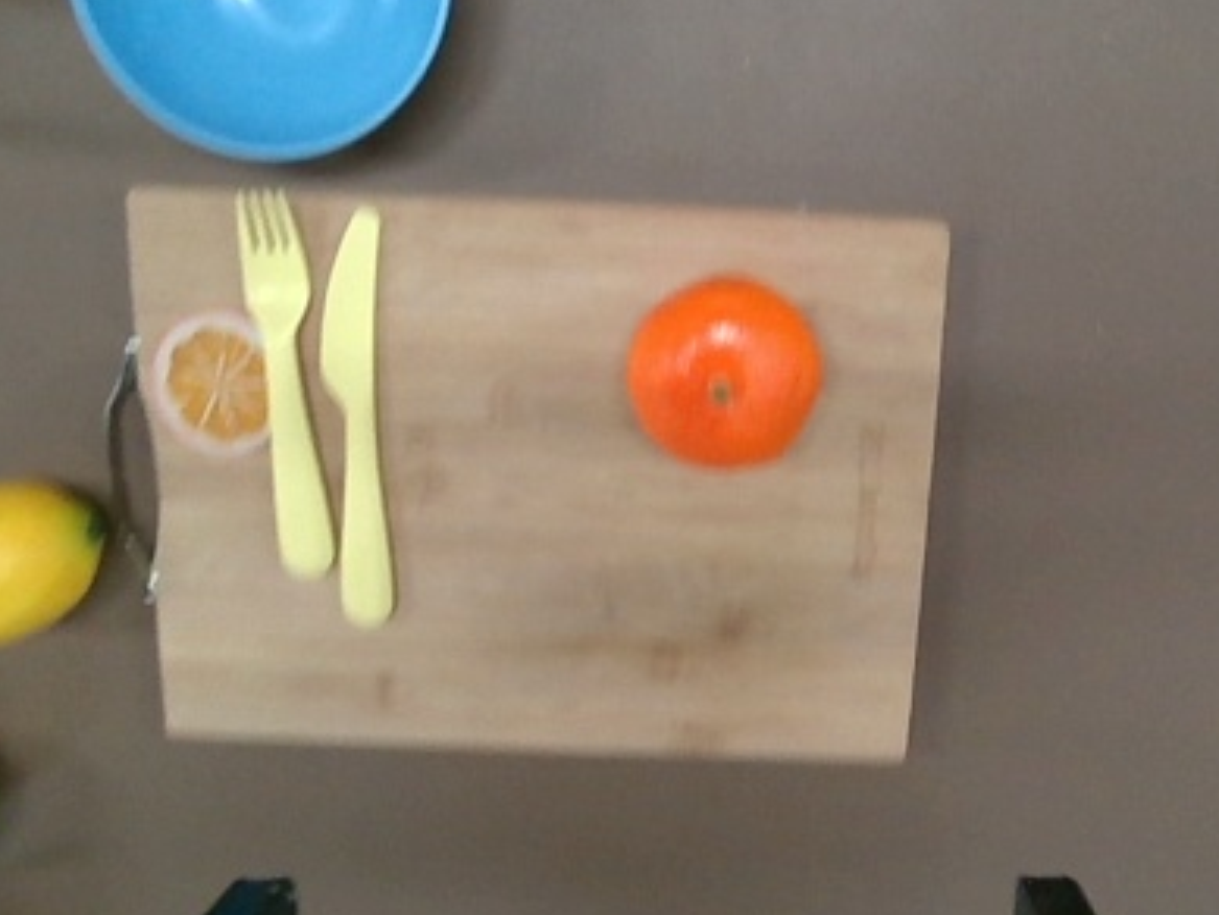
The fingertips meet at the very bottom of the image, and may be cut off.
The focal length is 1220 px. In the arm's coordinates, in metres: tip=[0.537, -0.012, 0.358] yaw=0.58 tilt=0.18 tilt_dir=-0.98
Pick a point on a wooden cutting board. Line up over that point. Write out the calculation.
Wooden cutting board: pixel (612, 596)
Spot straight below the gripper: (704, 402)
Offset right in the picture ≈ -0.043 m
Offset up in the picture ≈ -0.097 m
Picture right, in the arm's axes = (cos(yaw), sin(yaw)) = (cos(0.58), sin(0.58)) = (0.836, 0.548)
Picture up, in the arm's axes = (-sin(yaw), cos(yaw)) = (-0.548, 0.836)
Move = offset right * picture right + offset up * picture up = -0.043 * (0.836, 0.548) + (-0.097) * (-0.548, 0.836) = (0.017, -0.105) m
New position = tip + move = (0.537, -0.012) + (0.017, -0.105) = (0.554, -0.117) m
Length of the move = sqrt(0.017^2 + (-0.105)^2) = 0.106 m
Lined up before moving (within 0.02 m)? 0.106 >= 0.02, so no
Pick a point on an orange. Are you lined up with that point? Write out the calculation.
Orange: pixel (722, 355)
Spot straight below the gripper: (704, 402)
Offset right in the picture ≈ 0.007 m
Offset up in the picture ≈ 0.017 m
Picture right, in the arm's axes = (cos(yaw), sin(yaw)) = (cos(0.58), sin(0.58)) = (0.836, 0.548)
Picture up, in the arm's axes = (-sin(yaw), cos(yaw)) = (-0.548, 0.836)
Move = offset right * picture right + offset up * picture up = 0.007 * (0.836, 0.548) + 0.017 * (-0.548, 0.836) = (-0.003, 0.018) m
New position = tip + move = (0.537, -0.012) + (-0.003, 0.018) = (0.534, 0.006) m
Length of the move = sqrt((-0.003)^2 + 0.018^2) = 0.018 m
Lined up (within 0.02 m)? 0.018 < 0.02, so yes
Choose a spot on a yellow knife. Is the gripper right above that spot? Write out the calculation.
Yellow knife: pixel (368, 590)
Spot straight below the gripper: (704, 402)
Offset right in the picture ≈ -0.147 m
Offset up in the picture ≈ -0.089 m
Picture right, in the arm's axes = (cos(yaw), sin(yaw)) = (cos(0.58), sin(0.58)) = (0.836, 0.548)
Picture up, in the arm's axes = (-sin(yaw), cos(yaw)) = (-0.548, 0.836)
Move = offset right * picture right + offset up * picture up = -0.147 * (0.836, 0.548) + (-0.089) * (-0.548, 0.836) = (-0.074, -0.155) m
New position = tip + move = (0.537, -0.012) + (-0.074, -0.155) = (0.463, -0.167) m
Length of the move = sqrt((-0.074)^2 + (-0.155)^2) = 0.172 m
Lined up (within 0.02 m)? 0.172 >= 0.02, so no
